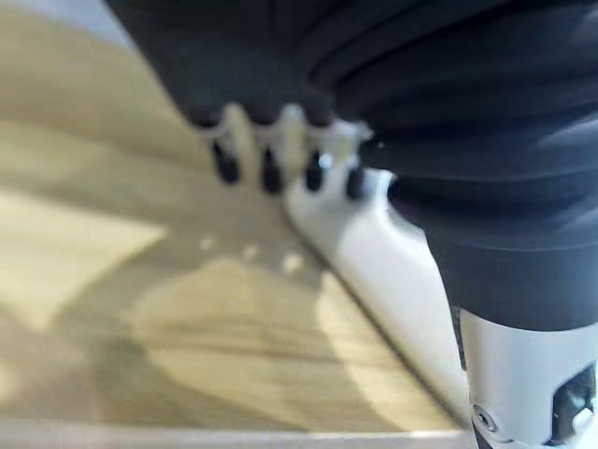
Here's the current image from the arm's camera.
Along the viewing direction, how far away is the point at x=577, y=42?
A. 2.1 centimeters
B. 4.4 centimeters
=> B
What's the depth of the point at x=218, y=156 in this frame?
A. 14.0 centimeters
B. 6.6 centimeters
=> A
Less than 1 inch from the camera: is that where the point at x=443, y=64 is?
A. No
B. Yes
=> A
